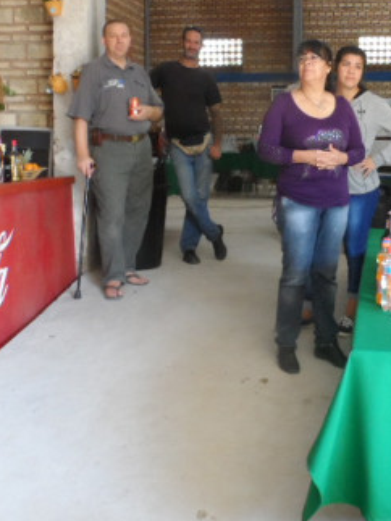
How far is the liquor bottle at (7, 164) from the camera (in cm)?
433.5
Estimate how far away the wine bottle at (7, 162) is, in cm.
433.5
